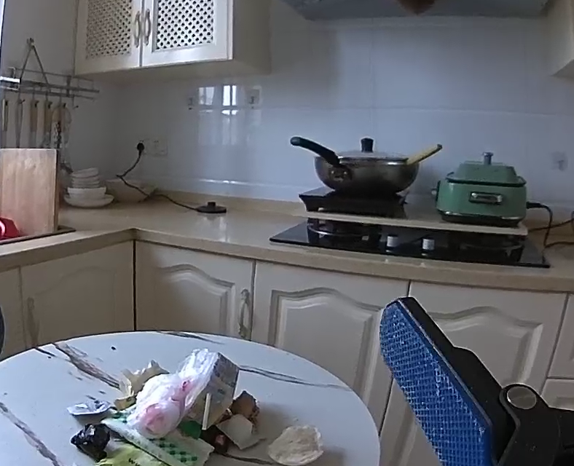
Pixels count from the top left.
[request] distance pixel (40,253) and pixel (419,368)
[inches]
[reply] 41.6 inches
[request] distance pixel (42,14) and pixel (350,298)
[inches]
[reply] 59.2 inches
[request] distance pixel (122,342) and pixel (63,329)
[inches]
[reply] 17.8 inches
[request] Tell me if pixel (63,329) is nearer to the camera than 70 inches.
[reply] Yes
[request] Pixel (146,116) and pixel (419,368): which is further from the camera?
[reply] Pixel (146,116)
